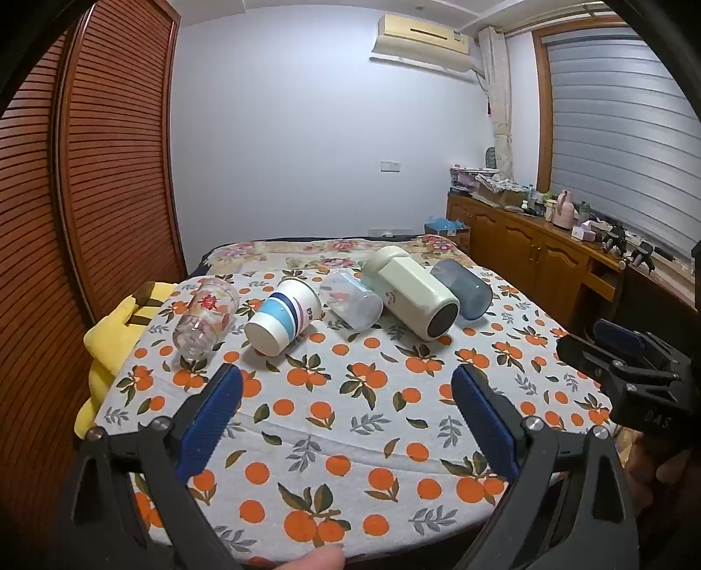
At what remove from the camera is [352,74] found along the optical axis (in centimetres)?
168.5

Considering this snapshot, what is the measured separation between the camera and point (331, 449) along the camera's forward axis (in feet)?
0.669

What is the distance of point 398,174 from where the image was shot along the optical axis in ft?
7.113

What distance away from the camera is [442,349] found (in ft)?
1.078

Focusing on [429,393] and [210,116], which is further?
[210,116]

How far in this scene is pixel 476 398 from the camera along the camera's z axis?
0.273 feet

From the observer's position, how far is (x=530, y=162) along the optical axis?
162.9 cm

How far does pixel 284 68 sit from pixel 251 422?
238.9 centimetres

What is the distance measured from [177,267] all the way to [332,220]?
1.425 m

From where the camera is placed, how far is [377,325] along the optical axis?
372 millimetres

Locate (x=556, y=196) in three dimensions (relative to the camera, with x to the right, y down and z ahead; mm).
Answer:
(1601, -737, 1517)

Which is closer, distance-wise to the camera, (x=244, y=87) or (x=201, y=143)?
(x=244, y=87)

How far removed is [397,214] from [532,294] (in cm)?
138.2

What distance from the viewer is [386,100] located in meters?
1.837

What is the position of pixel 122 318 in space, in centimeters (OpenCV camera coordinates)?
(-51.6, 6.2, 45.1)

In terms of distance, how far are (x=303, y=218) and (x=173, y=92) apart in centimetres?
172.8

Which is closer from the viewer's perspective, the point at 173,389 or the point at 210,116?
the point at 173,389
